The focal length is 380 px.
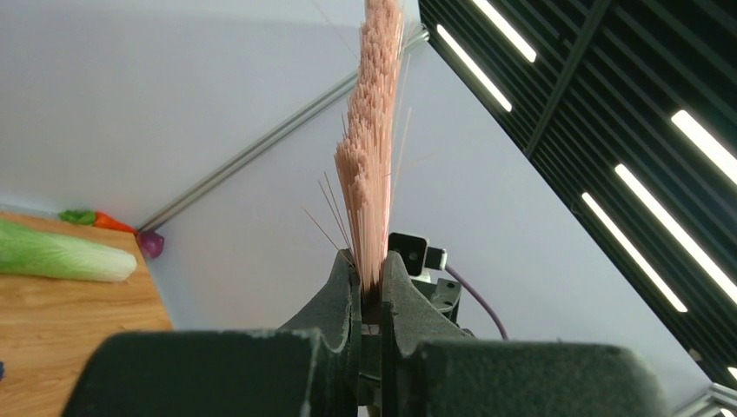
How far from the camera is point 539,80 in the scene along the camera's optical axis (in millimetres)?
2247

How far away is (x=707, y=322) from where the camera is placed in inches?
88.39

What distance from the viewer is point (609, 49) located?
5.686 feet

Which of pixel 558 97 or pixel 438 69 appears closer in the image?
pixel 438 69

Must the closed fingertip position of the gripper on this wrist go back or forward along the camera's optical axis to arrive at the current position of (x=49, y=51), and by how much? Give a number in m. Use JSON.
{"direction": "forward", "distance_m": 0.402}

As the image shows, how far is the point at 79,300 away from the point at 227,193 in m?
0.41

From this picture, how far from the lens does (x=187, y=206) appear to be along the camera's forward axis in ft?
3.40

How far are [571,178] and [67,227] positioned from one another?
2.67m

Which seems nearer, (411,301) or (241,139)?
(411,301)

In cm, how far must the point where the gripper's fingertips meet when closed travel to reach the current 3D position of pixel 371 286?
3.9

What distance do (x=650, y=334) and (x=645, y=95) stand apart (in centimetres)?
141.5

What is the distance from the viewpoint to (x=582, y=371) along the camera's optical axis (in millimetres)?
33

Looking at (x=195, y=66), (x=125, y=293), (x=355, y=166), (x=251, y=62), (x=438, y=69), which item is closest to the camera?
(x=355, y=166)

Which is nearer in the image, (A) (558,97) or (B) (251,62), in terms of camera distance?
(B) (251,62)

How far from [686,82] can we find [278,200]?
5.550 ft

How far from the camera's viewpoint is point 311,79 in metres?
0.93

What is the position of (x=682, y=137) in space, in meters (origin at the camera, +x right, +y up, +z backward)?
(1.421, 0.345, -1.718)

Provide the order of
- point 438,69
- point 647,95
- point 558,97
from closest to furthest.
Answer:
point 438,69 < point 647,95 < point 558,97

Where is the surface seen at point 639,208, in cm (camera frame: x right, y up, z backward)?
(163.0, 2.1, -230.0)

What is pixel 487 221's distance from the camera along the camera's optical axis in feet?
2.85

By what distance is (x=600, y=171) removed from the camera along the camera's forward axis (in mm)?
2369

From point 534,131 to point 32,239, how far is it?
259.9 cm

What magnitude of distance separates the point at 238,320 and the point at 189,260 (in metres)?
0.22

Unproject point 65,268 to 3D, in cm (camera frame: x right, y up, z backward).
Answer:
(-57.3, -10.3, -68.7)

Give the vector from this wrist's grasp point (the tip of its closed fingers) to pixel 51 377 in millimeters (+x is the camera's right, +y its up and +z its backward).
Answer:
(-519, -248, -449)

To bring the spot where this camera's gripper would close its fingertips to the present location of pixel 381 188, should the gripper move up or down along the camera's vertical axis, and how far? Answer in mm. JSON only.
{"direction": "up", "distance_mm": 25}

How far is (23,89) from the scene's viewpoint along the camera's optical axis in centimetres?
57.3
